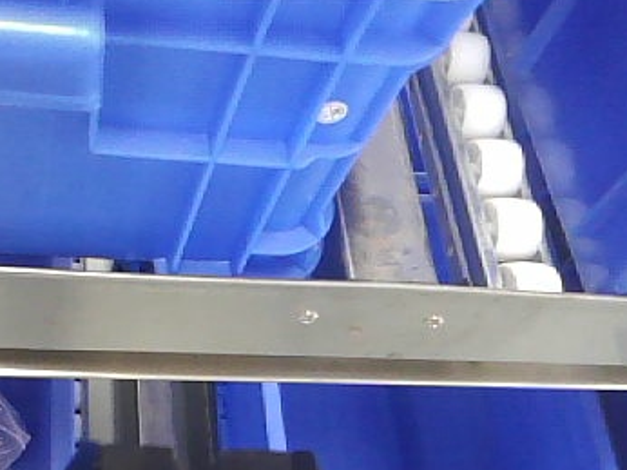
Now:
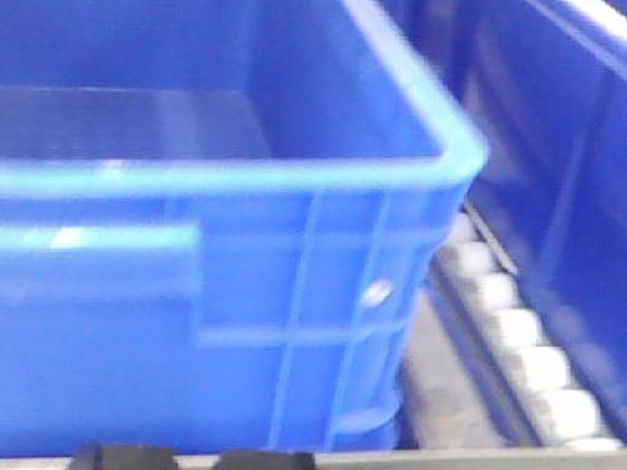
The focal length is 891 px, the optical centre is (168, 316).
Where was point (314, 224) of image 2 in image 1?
[268, 25]
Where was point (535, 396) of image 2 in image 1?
[483, 200]
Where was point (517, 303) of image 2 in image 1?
[486, 76]
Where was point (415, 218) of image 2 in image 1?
[403, 30]
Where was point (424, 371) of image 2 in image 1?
[367, 175]
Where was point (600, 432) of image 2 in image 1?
[543, 253]
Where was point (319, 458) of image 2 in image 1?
[228, 279]
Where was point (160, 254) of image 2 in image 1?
[45, 52]
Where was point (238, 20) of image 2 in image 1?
out of view
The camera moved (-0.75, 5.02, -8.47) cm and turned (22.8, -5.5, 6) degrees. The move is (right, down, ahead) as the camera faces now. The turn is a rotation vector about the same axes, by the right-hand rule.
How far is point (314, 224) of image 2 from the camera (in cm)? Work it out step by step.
In image 1: (268, 25)
Lens distortion: small
With the camera's turn undone = (268, 25) rotated by (-22.8, 5.5, -6) degrees = (338, 375)
Shift in y = 375 - 224 = 151 px
Pixels from centre = 375 - 316 = 59 px
Depth = (focal length · move down - pixels from centre · move ahead) / shift = (891 · 5.02 - 59 · (-8.47)) / 151 = (4472.82 - (-499.73)) / 151 = 4972.55 / 151 = 32.9 cm
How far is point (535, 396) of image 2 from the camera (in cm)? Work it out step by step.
In image 1: (483, 200)
Lens distortion: small
With the camera's turn undone = (483, 200) rotated by (-22.8, 5.5, -6) degrees = (596, 523)
Shift in y = 523 - 396 = 127 px
Pixels from centre = 523 - 316 = 207 px
Depth = (focal length · move down - pixels from centre · move ahead) / shift = (891 · 5.02 - 207 · (-8.47)) / 127 = (4472.82 - (-1753.29)) / 127 = 6226.11 / 127 = 49.0 cm
